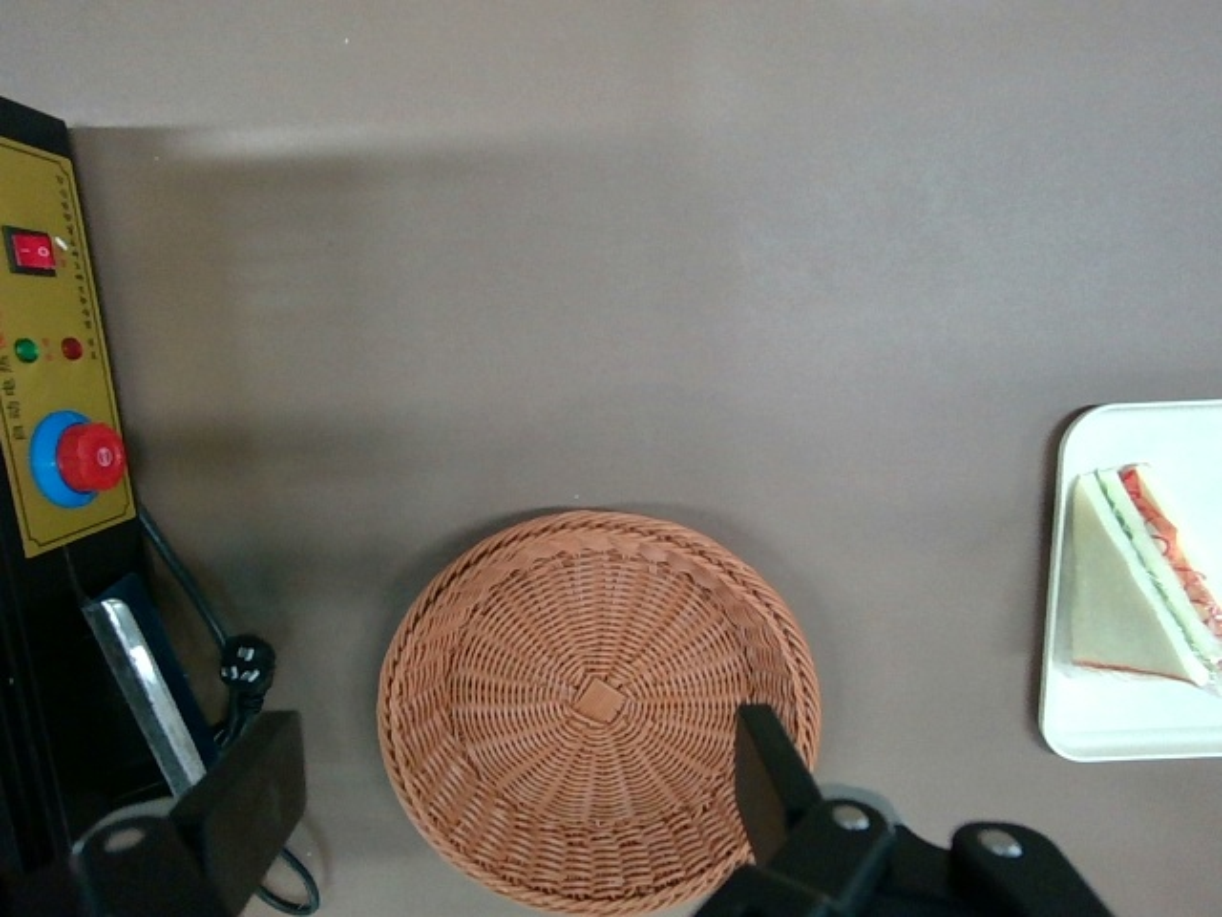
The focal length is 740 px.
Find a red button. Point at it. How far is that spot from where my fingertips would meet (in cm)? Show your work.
Where the fingertips would meet: at (561, 706), depth ≈ 16.3 cm
Red button: at (65, 459), depth ≈ 42.8 cm
Forward = object depth - fingertip depth = 42.8 - 16.3 = 26.5 cm
Right of the fingertips ≈ -30.8 cm
Down from the fingertips ≈ -5.8 cm
Total distance = sqrt(forward^2 + right^2 + down^2) = sqrt(26.5^2 + (-30.8)^2 + (-5.8)^2) = 41.0 cm
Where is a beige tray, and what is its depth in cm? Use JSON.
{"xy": [1108, 726], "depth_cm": 54.8}
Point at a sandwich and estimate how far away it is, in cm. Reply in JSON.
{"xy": [1138, 577], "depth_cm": 46.6}
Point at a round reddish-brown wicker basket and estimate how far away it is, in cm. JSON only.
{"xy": [598, 698], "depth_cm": 53.3}
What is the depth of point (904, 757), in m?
0.56
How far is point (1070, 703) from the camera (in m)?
0.55
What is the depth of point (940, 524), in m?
0.52
